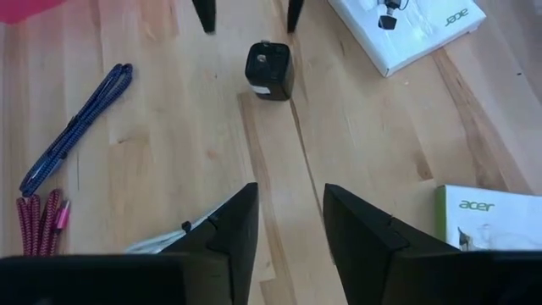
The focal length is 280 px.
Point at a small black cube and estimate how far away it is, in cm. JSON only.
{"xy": [269, 64], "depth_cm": 20.3}
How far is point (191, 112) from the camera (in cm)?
25.1
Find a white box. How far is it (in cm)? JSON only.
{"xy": [434, 20], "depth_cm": 21.3}
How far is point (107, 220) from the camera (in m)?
0.243
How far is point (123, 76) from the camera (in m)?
0.270
